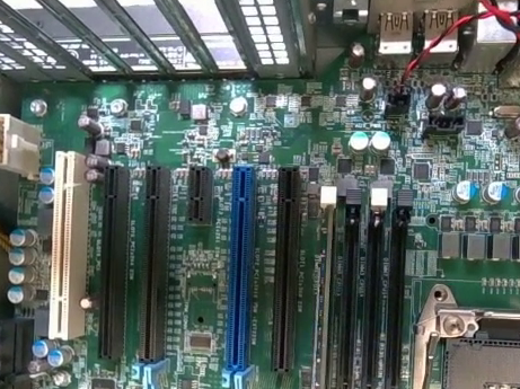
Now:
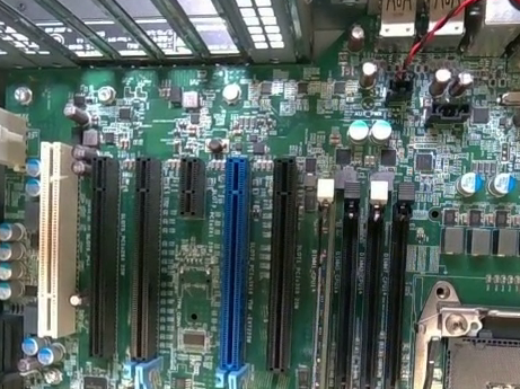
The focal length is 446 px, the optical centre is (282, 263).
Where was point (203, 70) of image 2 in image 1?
[211, 84]
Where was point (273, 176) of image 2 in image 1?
[278, 184]
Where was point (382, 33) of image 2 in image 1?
[381, 50]
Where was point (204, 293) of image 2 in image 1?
[211, 297]
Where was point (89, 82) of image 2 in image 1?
[102, 96]
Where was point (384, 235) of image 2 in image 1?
[383, 240]
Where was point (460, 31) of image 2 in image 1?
[454, 48]
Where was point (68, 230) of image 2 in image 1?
[79, 236]
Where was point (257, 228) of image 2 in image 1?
[262, 234]
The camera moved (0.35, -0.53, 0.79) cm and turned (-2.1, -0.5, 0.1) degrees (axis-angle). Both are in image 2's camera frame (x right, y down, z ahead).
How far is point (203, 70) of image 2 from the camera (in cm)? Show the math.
In image 1: (211, 84)
Lens distortion: small
Without the rotation = (211, 84) rotated by (2.1, 0.5, -0.1) degrees = (214, 65)
Shift in x = 214 - 203 = 11 px
Pixels from centre = 214 - 282 = -68 px
Depth = (focal length * move right - pixels from centre * move ahead) / shift = (446 * 0.35 - (-68) * 0.79) / 11 = (156.1 - (-53.72)) / 11 = 209.82 / 11 = 19.1 cm
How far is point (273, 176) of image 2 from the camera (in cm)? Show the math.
In image 1: (278, 184)
Lens distortion: small
Without the rotation = (278, 184) rotated by (2.1, 0.5, -0.1) degrees = (282, 167)
Shift in x = 282 - 273 = 9 px, too small to triangulate
Estimated depth: about 18.7 cm
